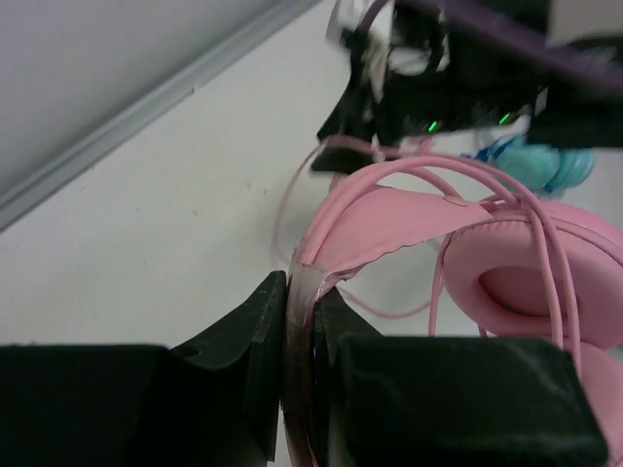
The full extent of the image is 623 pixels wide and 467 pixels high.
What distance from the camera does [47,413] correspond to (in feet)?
0.101

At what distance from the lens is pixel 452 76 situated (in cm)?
30.3

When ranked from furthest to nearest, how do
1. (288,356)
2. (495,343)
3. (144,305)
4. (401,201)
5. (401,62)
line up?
(401,62) > (144,305) > (401,201) > (288,356) > (495,343)

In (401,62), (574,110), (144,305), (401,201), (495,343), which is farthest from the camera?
(401,62)

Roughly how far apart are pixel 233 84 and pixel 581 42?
502mm

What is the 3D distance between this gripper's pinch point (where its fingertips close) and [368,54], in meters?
0.224

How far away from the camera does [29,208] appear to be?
0.541 m

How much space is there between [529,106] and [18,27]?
1.785ft

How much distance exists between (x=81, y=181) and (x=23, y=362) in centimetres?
61.6

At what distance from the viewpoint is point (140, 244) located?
0.536m

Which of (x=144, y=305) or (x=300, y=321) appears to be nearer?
(x=300, y=321)

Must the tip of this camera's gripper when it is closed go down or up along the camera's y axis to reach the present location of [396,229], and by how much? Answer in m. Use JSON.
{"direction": "up", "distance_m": 0.020}

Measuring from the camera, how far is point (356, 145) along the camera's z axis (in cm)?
36.0

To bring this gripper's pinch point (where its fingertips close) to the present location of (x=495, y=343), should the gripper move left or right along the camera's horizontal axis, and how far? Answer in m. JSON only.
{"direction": "right", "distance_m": 0.022}

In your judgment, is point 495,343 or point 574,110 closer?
point 495,343

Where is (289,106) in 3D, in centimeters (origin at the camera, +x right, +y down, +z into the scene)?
(-4.1, -22.1, 63.5)

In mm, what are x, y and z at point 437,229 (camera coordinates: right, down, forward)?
(43, -3, 132)

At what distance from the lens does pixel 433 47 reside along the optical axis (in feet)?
2.235

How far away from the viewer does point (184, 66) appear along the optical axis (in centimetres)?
65.7

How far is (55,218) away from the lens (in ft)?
1.748

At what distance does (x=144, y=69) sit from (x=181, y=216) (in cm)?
26.0

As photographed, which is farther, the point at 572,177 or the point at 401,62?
the point at 401,62

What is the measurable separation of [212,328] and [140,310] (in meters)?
0.476

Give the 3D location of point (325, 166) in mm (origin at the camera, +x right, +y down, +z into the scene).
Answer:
(12, -77, 410)

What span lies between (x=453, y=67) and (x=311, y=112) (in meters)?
0.372

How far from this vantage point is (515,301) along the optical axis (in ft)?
0.758

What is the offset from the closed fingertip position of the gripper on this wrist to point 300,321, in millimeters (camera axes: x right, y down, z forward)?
(2, 8, -37)
